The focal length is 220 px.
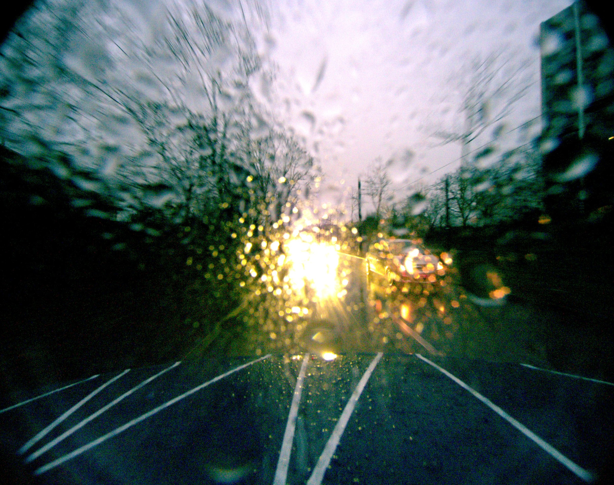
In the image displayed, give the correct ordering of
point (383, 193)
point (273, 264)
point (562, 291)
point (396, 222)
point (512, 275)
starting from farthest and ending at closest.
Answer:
point (396, 222) > point (383, 193) > point (273, 264) > point (512, 275) > point (562, 291)

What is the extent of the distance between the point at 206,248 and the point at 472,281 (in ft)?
37.0

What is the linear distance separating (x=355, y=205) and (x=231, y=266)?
69.2 ft

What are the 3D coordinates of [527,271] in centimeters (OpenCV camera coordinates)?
(986, 121, 971)

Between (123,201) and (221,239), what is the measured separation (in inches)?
257

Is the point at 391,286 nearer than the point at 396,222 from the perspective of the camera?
Yes

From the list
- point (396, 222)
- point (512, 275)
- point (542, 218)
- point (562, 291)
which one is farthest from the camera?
point (396, 222)

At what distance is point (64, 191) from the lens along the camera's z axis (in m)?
5.38

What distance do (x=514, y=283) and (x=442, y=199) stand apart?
112 feet

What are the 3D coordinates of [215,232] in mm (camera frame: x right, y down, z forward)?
(-6672, -902, 15498)

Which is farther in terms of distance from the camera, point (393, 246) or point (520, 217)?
point (520, 217)

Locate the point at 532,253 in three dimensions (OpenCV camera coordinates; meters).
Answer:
(22.92, 0.90, 22.01)

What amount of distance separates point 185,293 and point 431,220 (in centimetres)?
6114

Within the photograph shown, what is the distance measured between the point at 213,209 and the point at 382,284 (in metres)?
13.7

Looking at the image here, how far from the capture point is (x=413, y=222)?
50.4m

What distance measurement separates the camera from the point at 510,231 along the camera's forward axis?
99.4 ft

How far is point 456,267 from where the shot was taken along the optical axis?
1186 centimetres

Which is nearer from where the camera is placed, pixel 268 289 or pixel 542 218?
pixel 268 289

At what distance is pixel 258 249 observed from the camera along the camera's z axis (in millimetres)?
19612

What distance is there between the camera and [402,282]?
7.46m

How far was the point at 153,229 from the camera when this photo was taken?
8.92 m

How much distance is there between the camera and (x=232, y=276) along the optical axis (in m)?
8.45

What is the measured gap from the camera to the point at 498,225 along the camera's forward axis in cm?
3450
